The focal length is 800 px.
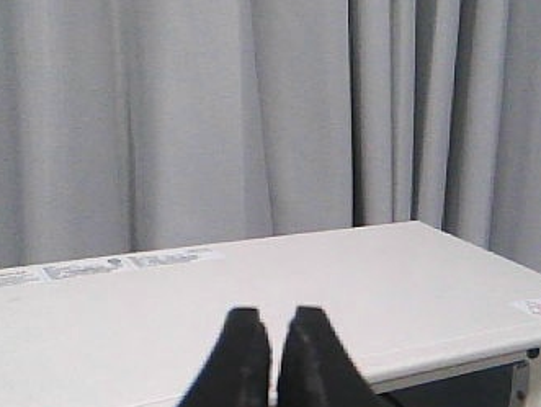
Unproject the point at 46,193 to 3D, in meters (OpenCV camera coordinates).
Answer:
(-0.182, -0.008, 0.659)

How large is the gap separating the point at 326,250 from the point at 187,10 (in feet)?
0.836

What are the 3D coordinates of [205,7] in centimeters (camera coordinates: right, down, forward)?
(-5.6, -16.8, 67.9)

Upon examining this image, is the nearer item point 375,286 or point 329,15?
point 375,286

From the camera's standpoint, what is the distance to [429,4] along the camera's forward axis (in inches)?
32.35

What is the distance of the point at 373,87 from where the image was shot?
79.6 centimetres

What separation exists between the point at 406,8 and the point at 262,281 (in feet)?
1.347

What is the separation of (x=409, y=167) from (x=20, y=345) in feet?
1.785

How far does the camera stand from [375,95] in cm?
79.8

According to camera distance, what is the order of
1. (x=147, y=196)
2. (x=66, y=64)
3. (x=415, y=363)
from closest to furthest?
1. (x=415, y=363)
2. (x=66, y=64)
3. (x=147, y=196)

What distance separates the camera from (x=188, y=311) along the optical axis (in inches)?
17.38

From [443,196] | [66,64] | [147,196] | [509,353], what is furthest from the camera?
[443,196]

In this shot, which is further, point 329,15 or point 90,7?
point 329,15

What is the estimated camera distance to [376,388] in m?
0.389

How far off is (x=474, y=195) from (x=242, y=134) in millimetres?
319

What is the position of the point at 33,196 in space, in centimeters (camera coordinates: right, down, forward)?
(-19.3, -0.6, 66.0)

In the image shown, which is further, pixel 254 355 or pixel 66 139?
pixel 66 139

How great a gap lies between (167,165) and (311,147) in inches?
6.30

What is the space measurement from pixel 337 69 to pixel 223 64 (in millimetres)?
137

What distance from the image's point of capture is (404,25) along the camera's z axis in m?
0.796

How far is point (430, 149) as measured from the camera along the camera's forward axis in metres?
0.868

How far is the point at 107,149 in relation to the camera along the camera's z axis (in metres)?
0.697

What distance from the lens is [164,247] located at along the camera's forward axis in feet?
2.401
